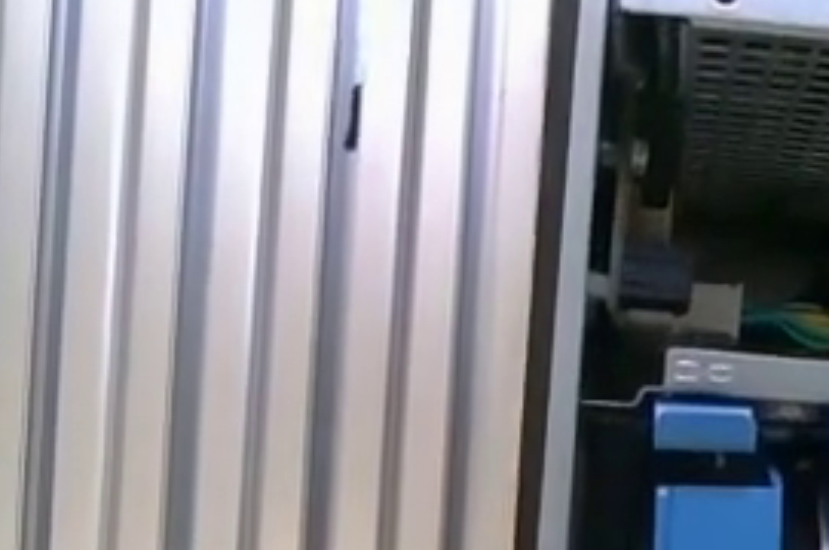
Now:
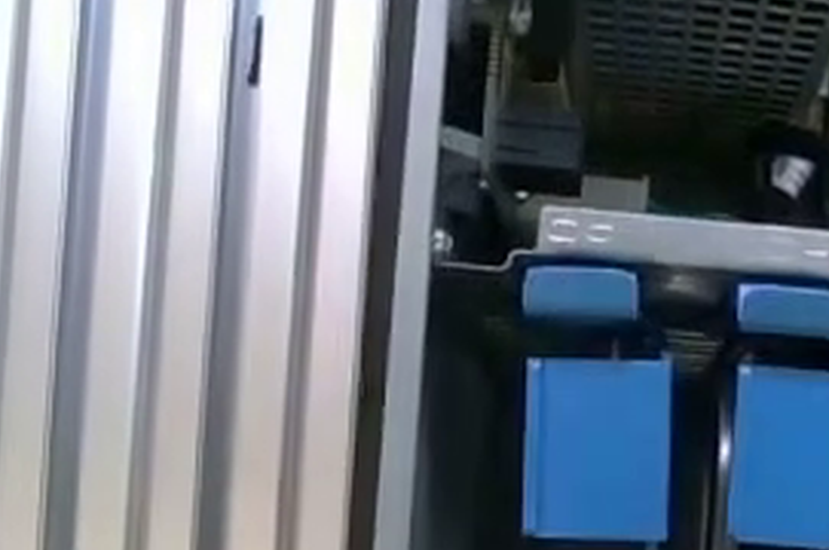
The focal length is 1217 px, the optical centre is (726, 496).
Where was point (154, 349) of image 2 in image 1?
[262, 405]
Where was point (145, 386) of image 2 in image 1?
[254, 439]
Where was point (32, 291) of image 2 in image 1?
[149, 351]
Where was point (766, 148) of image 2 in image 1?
out of view
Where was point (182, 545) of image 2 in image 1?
out of view
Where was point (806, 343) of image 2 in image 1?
out of view
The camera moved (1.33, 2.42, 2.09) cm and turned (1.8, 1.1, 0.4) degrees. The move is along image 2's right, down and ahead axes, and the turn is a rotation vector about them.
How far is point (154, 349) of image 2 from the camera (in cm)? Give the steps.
Match in image 1: (262, 405)
Lens distortion: small
Without the rotation = (262, 405) rotated by (-1.8, -1.1, -0.4) degrees = (235, 446)
Parallax in y = 446 - 349 = 97 px
Pixels from centre = 446 - 496 = -50 px
Depth = (focal length × move down - pixels from centre × move ahead) / parallax = (1217 × 2.42 - (-50) × 2.09) / 97 = (2945.14 - (-104.5)) / 97 = 3049.64 / 97 = 31.4 cm
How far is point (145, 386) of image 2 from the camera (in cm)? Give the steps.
Match in image 1: (254, 439)
Lens distortion: small
Without the rotation = (254, 439) rotated by (-1.8, -1.1, -0.4) degrees = (227, 480)
Parallax in y = 480 - 386 = 94 px
Pixels from centre = 480 - 496 = -16 px
Depth = (focal length × move down - pixels from centre × move ahead) / parallax = (1217 × 2.42 - (-16) × 2.09) / 94 = (2945.14 - (-33.44)) / 94 = 2978.58 / 94 = 31.7 cm
